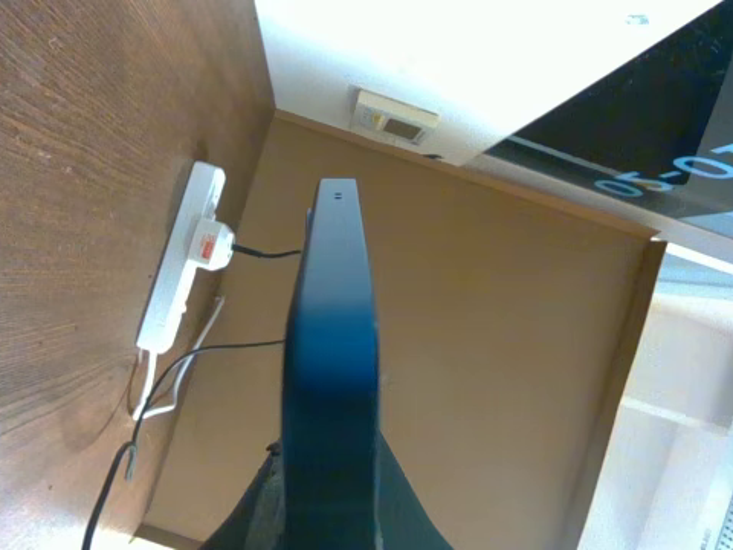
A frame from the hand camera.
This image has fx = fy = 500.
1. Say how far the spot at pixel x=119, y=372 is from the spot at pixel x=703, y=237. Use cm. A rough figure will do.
108
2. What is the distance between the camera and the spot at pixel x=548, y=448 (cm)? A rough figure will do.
95
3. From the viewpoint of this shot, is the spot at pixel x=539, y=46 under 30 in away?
yes
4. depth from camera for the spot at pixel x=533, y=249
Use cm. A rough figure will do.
94
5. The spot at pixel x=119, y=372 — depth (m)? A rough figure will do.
0.47
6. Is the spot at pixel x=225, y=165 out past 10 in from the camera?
yes
